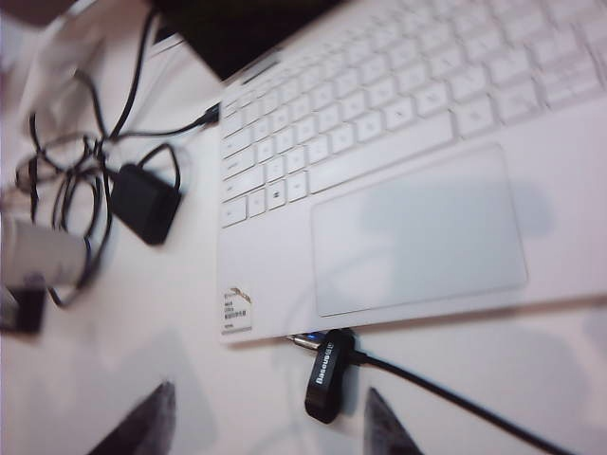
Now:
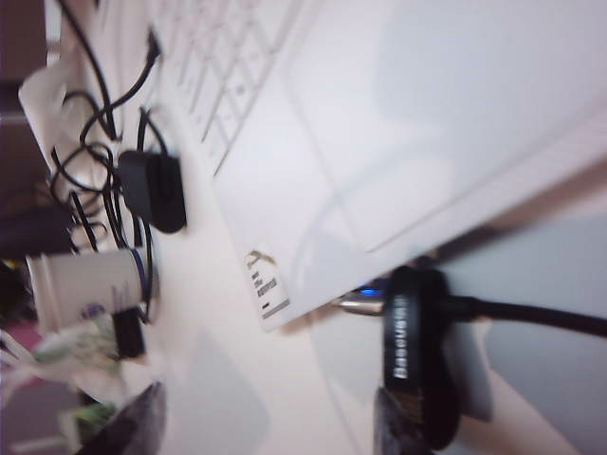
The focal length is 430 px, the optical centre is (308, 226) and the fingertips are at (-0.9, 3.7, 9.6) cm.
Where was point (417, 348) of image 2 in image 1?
[332, 371]
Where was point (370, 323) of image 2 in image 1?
[308, 353]
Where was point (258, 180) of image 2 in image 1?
[262, 248]
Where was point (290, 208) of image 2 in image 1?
[279, 274]
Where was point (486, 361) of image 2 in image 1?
[360, 387]
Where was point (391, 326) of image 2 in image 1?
[321, 357]
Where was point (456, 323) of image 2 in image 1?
[351, 365]
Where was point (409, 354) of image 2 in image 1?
[327, 373]
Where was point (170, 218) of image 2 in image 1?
[156, 234]
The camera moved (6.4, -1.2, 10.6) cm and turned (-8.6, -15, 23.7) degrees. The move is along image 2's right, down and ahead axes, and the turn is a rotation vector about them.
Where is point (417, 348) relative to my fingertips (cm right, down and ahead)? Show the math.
Same point in image 1: (332, 371)
Lens distortion: small
Corrected for the turn = (332, 371) rotated by (8.6, 15, -23.7) degrees = (489, 265)
Shift in y = 265 - 348 = -83 px
Pixels from centre = 265 - 226 = 39 px
Depth = (focal length * move down - pixels from centre * move ahead) / shift = (430 * (-1.2) - 39 * 10.6) / (-83) = (-516 - 413.4) / (-83) = -929.4 / (-83) = 11.2 cm
Right of the camera = (x - centre x) * depth / focal length = (417 - 308) * 11.2 / 430 = 2.8 cm
Down from the camera = (y - centre y) * depth / focal length = (348 - 226) * 11.2 / 430 = 3.2 cm
Offset = (right, down, depth) - fingertips = (2.8, 3.2, 11.2) - (-0.9, 3.7, 9.6) = (3.7, -0.5, 1.6) cm
Would closing now pinch that exact spot? no
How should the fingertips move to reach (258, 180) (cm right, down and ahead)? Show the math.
Same point in image 1: (262, 248)
Lens distortion: small
Corrected for the turn = (262, 248) rotated by (8.6, 15, -23.7) degrees = (372, 178)
Shift in x = 372 - 258 = 114 px
Pixels from centre = 372 - 308 = 64 px
Depth = (focal length * move right - pixels from centre * move ahead) / shift = (430 * 6.4 - 64 * 10.6) / 114 = (2752 - 678.4) / 114 = 2073.6 / 114 = 18.2 cm
Right of the camera = (x - centre x) * depth / focal length = (258 - 308) * 18.2 / 430 = -2.1 cm
Down from the camera = (y - centre y) * depth / focal length = (180 - 226) * 18.2 / 430 = -1.9 cm
Offset = (right, down, depth) - fingertips = (-2.1, -1.9, 18.2) - (-0.9, 3.7, 9.6) = (-1.2, -5.6, 8.6) cm
Would closing now pinch that exact spot? no
